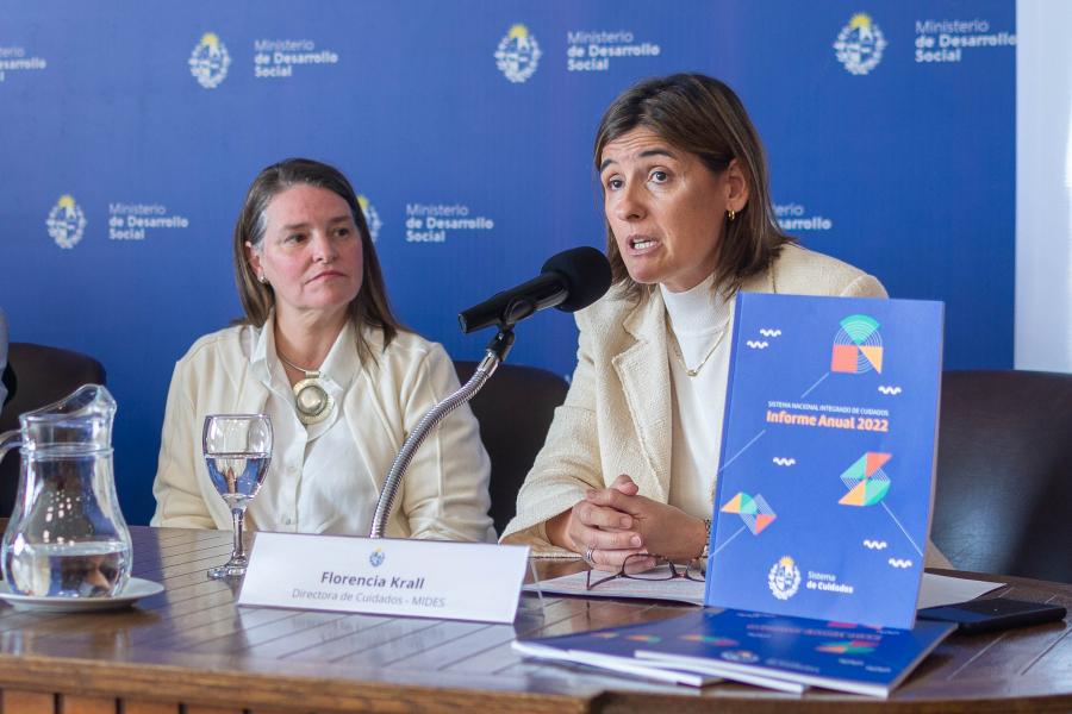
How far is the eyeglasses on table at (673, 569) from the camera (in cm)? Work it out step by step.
Edge pixels: (586, 574), (706, 566)
Real span across the view ≈ 12.4 cm
Span in pixels = sqrt((706 - 586)^2 + (574 - 566)^2) = 120 px
Focal length ≈ 4080 px
Distance = focal length * real span / span in pixels = 4080 * 12.4 / 120 = 421.6 cm
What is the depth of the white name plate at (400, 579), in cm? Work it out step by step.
Edge pixels: (246, 566), (523, 586)
Real span across the view ≈ 26.7 cm
Span in pixels = sqrt((523 - 246)^2 + (586 - 566)^2) = 278 px
Distance = focal length * real span / span in pixels = 4080 * 26.7 / 278 = 391.9 cm
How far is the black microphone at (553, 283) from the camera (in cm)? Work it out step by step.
Edge pixels: (462, 332), (607, 260)
Real span across the view ≈ 16.5 cm
Span in pixels = sqrt((607 - 462)^2 + (332 - 260)^2) = 162 px
Distance = focal length * real span / span in pixels = 4080 * 16.5 / 162 = 415.6 cm
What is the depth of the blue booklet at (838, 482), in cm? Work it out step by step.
Edge pixels: (846, 298), (810, 619)
Real span across the view ≈ 30.6 cm
Span in pixels = sqrt((846 - 810)^2 + (619 - 298)^2) = 323 px
Distance = focal length * real span / span in pixels = 4080 * 30.6 / 323 = 386.5 cm
